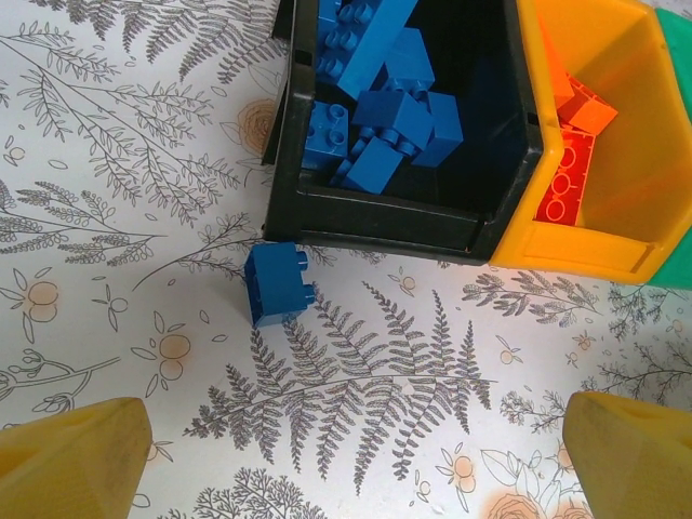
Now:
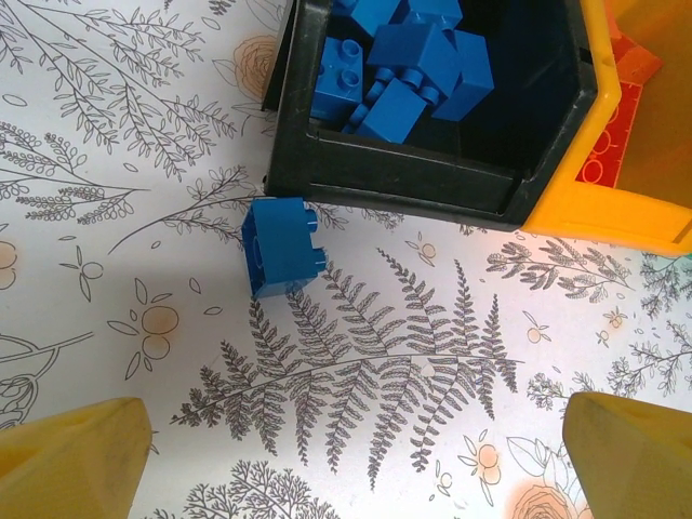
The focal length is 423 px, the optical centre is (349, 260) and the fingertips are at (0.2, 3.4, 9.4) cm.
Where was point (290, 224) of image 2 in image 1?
[283, 264]
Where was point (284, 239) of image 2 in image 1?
[279, 277]
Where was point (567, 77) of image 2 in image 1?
[520, 134]
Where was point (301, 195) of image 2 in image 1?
[293, 239]
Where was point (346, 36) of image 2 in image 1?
[333, 101]
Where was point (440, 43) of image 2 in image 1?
[413, 107]
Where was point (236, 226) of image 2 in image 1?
[239, 265]
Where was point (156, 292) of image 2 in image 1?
[171, 323]
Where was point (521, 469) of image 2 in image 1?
[495, 479]
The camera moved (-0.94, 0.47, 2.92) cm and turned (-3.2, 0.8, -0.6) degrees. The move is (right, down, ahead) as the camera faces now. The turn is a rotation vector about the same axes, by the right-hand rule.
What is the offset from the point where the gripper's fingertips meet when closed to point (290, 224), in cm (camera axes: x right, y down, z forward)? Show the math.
Same point in image 1: (283, 264)
Lens distortion: small
Without the rotation = (283, 264) rotated by (3.2, -0.8, 0.6) degrees = (277, 240)
Parallax in y = 240 − 224 = 16 px
Pixels from centre = 240 − 260 = -20 px
Depth = (focal length × move down − pixels from centre × move ahead) ÷ parallax = (423 × 0.47 − (-20) × 2.92) ÷ 16 = (198.81 − (-58.4)) ÷ 16 = 257.21 ÷ 16 = 16.1 cm
Right of the camera = (x − centre x) × depth ÷ focal length = (290 − 349) × 16.1 ÷ 423 = -2.2 cm
Down from the camera = (y − centre y) × depth ÷ focal length = (224 − 260) × 16.1 ÷ 423 = -1.4 cm
Offset = (right, down, depth) − fingertips = (-2.2, -1.4, 16.1) − (0.2, 3.4, 9.4) = (-2.4, -4.8, 6.7) cm
Would the fingertips close on that exact spot? no
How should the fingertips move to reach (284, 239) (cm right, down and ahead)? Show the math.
Same point in image 1: (279, 277)
Lens distortion: small
Without the rotation = (279, 277) rotated by (3.2, -0.8, 0.6) degrees = (273, 253)
Parallax in y = 253 − 239 = 14 px
Pixels from centre = 253 − 260 = -7 px
Depth = (focal length × move down − pixels from centre × move ahead) ÷ parallax = (423 × 0.47 − (-7) × 2.92) ÷ 14 = (198.81 − (-20.44)) ÷ 14 = 219.25 ÷ 14 = 15.7 cm
Right of the camera = (x − centre x) × depth ÷ focal length = (284 − 349) × 15.7 ÷ 423 = -2.4 cm
Down from the camera = (y − centre y) × depth ÷ focal length = (239 − 260) × 15.7 ÷ 423 = -0.8 cm
Offset = (right, down, depth) − fingertips = (-2.4, -0.8, 15.7) − (0.2, 3.4, 9.4) = (-2.6, -4.2, 6.3) cm
Would the fingertips close on that exact spot? no
